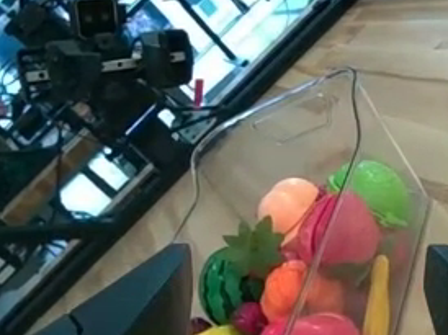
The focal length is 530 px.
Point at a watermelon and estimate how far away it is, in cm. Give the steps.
Pixel: (229, 290)
Endpoints: (203, 309), (240, 272)
Size in pixels = √((240 - 203)² + (309 - 272)²) = 52 px
Actual size ≈ 3.5 cm
Depth = focal length × actual size / size in pixels = 530 × 3.5 / 52 = 35.7 cm
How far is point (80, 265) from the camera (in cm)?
76.0
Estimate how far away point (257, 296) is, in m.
0.328
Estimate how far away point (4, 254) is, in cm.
74.0
